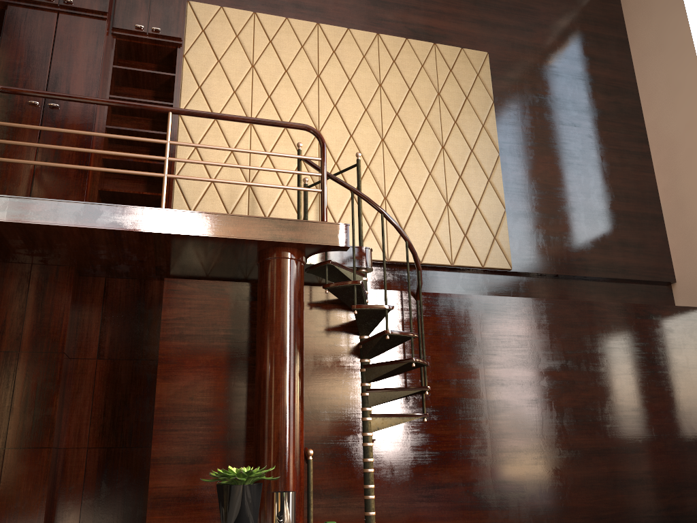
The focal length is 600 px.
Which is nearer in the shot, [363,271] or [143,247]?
[143,247]

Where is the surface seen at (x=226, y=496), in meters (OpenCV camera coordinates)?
(-0.39, 0.74, 1.91)

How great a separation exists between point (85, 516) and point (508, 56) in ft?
18.6

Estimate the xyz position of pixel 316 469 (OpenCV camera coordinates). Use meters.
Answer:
(-0.21, 1.37, 3.97)

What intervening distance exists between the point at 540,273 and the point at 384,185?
1674 mm

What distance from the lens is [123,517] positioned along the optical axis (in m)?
4.07

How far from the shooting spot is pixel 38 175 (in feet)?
13.7

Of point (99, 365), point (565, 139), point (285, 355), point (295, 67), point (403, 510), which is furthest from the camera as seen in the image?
point (565, 139)

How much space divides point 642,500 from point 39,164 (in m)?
4.81

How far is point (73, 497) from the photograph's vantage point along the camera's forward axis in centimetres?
402

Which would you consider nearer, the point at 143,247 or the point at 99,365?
the point at 143,247

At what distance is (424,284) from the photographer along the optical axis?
17.5 feet

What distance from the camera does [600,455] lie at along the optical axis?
4564mm

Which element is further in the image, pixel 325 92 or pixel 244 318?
pixel 325 92

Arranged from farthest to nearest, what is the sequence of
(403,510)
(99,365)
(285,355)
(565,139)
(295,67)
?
1. (565,139)
2. (295,67)
3. (99,365)
4. (403,510)
5. (285,355)

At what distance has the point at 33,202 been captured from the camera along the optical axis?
11.5ft

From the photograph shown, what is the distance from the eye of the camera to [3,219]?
345cm

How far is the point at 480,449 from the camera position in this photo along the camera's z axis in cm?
432

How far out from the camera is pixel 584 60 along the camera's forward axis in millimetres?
6635

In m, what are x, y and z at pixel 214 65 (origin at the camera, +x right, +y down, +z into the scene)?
(-1.19, -1.73, 5.32)

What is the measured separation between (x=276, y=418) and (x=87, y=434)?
149cm

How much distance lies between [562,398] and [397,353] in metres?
1.36

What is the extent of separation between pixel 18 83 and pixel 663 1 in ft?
20.6
